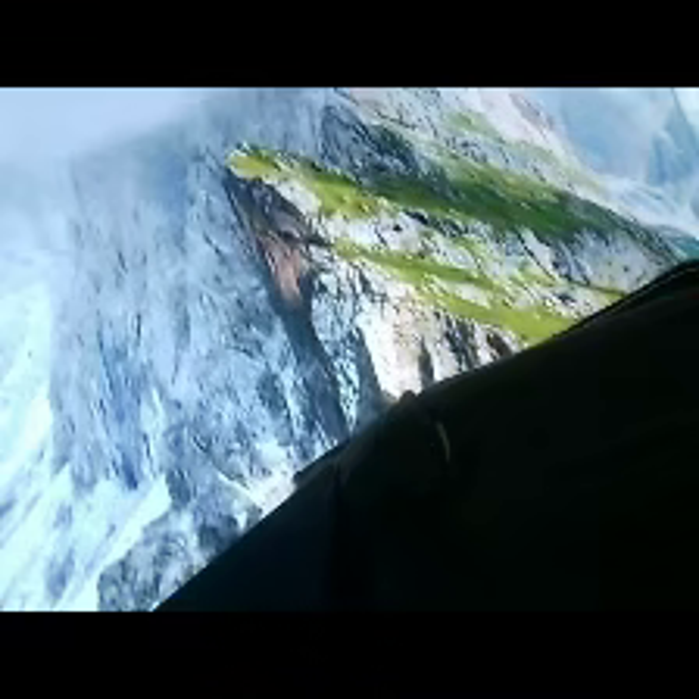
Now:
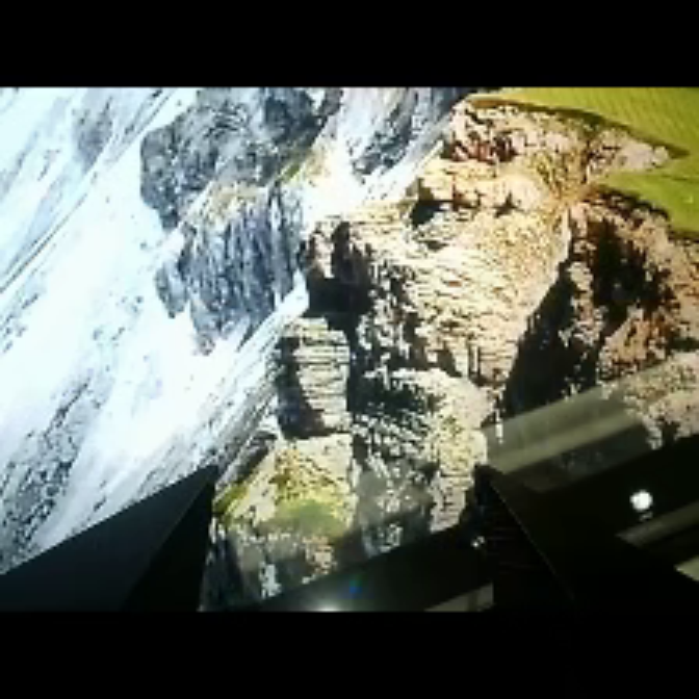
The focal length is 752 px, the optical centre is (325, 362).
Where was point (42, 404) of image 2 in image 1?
out of view
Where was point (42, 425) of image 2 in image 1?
out of view
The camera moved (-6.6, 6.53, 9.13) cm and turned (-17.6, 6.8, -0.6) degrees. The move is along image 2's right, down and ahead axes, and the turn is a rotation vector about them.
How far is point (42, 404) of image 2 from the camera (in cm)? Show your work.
Match in image 1: out of view, so can't triangulate
Estimated depth ≈ 31.7 cm
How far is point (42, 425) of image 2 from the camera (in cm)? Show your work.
Match in image 1: out of view, so can't triangulate
Estimated depth ≈ 31.7 cm
